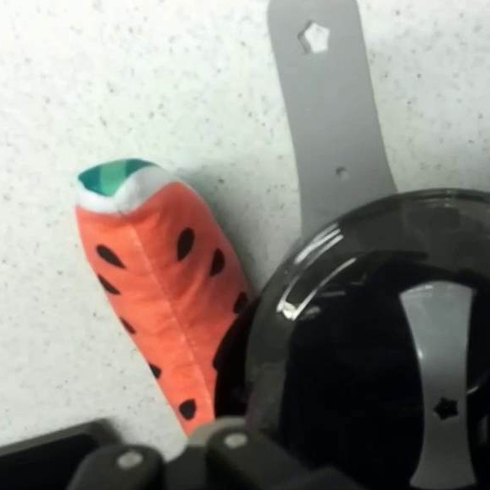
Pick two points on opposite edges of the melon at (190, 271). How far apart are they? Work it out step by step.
Actual size ≈ 4.8 cm
Edges: (115, 314), (232, 248)
Apparent size = sqrt((232 - 115)^2 + (314 - 248)^2) = 134 px
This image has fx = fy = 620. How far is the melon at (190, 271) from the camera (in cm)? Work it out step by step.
Depth = focal length * actual size / apparent size = 620 * 4.8 / 134 = 22.2 cm
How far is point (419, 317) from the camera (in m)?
0.158
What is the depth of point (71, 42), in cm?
22.6
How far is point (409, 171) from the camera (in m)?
0.231
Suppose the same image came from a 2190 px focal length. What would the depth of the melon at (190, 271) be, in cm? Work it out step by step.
Depth = focal length * actual size / apparent size = 2190 * 4.8 / 134 = 78.4 cm
